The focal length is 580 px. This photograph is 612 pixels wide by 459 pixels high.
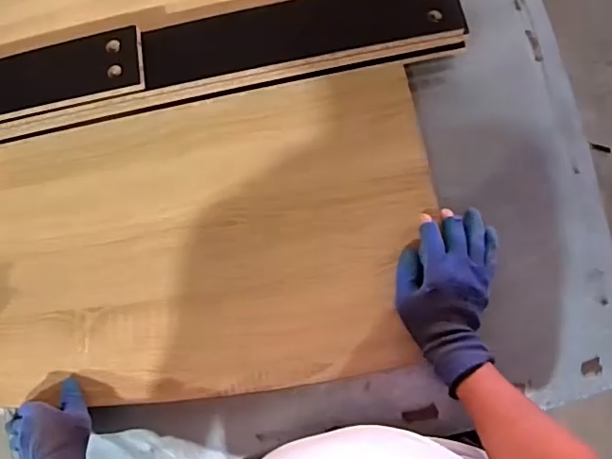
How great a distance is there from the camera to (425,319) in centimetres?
60.1

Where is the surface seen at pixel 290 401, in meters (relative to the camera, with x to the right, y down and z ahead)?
(-0.016, 0.201, 0.655)

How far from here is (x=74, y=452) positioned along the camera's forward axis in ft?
1.776

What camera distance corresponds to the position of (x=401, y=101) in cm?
67.3

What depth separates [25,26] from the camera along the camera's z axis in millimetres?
709

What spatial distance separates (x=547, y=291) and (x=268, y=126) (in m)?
0.394

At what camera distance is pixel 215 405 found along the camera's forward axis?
2.144ft

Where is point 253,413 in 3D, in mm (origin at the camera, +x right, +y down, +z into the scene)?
(-58, 217, 655)

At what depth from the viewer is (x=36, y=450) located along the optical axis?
1.824ft

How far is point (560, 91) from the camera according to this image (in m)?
0.678

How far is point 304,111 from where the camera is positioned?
674 millimetres

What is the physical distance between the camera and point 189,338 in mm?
652

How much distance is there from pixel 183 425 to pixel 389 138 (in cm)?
41.5

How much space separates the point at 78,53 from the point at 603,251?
66.5cm

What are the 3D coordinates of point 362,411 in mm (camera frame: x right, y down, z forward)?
(67, 215, 656)
